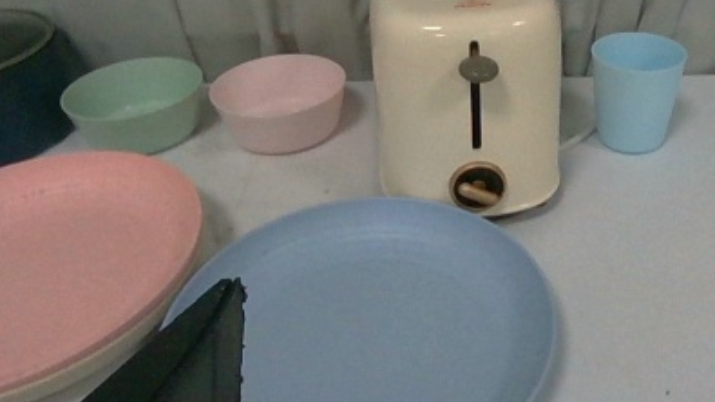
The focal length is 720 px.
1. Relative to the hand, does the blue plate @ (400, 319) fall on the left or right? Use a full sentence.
The side of the gripper that the blue plate @ (400, 319) is on is the left.
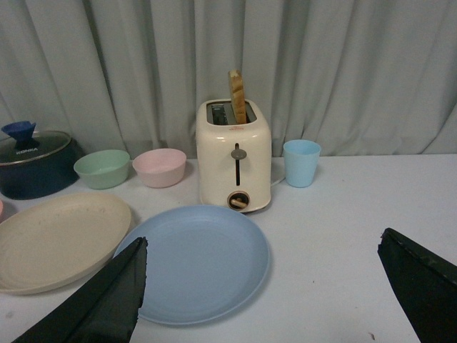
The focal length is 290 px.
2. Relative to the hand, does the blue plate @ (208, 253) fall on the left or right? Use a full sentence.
The side of the gripper that the blue plate is on is the left.
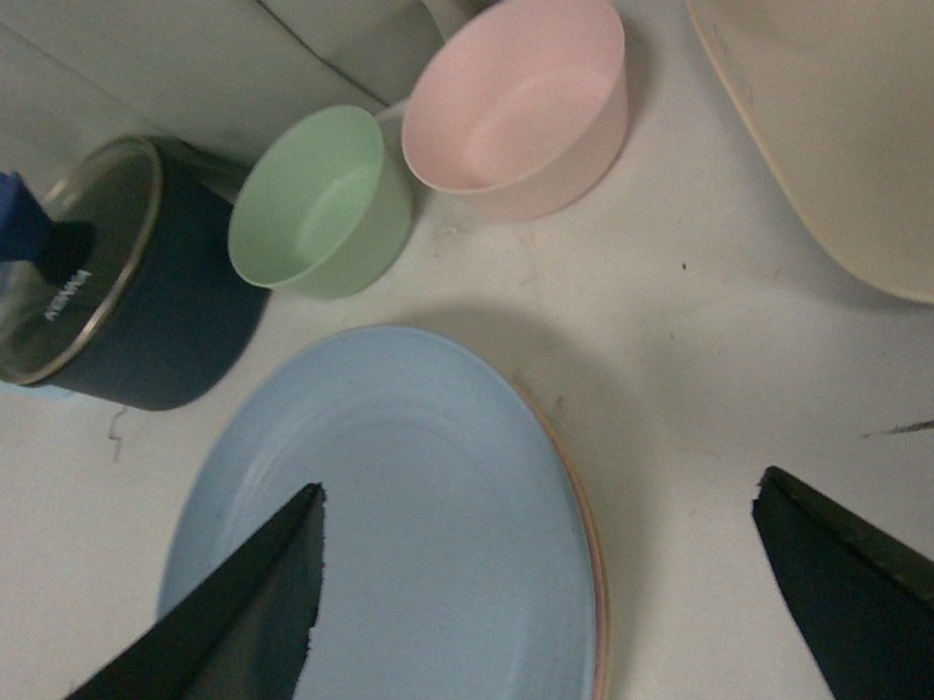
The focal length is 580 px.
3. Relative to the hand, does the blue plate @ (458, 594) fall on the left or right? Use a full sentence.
The side of the gripper that the blue plate is on is the left.
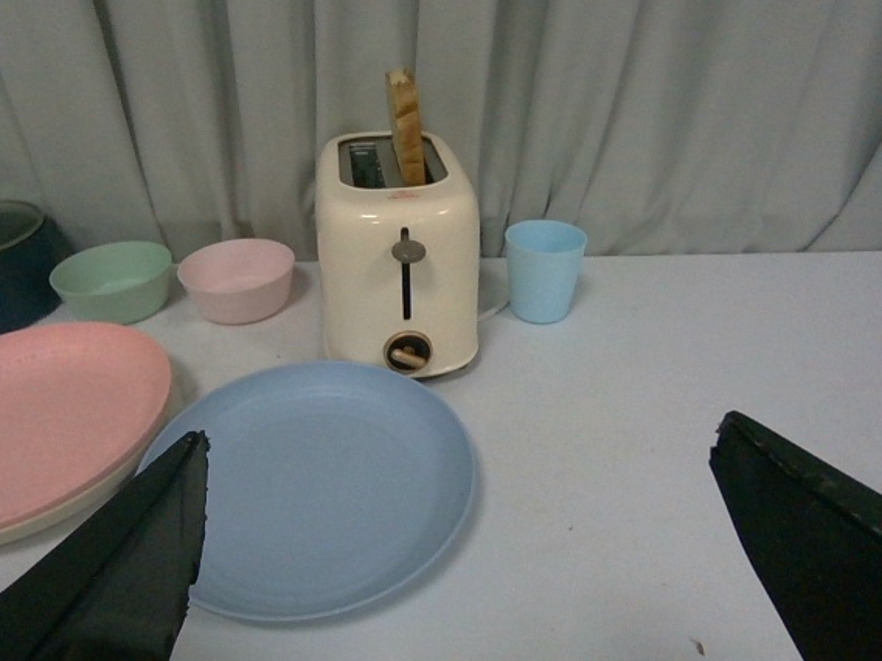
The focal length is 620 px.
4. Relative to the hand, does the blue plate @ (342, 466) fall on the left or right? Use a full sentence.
The side of the gripper that the blue plate @ (342, 466) is on is the left.
